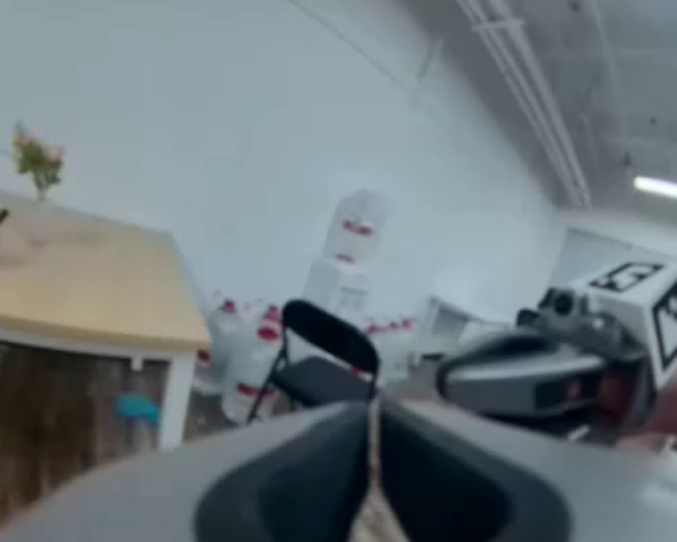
| shallower of pixel [424, 363] and pixel [575, 266] | pixel [424, 363] |
| depth order pixel [492, 182] vs pixel [528, 216] - farther | pixel [528, 216] |
| depth order pixel [559, 107] vs pixel [273, 194] - farther | pixel [559, 107] |
| distance from camera to pixel [383, 208] | 1.79 m |
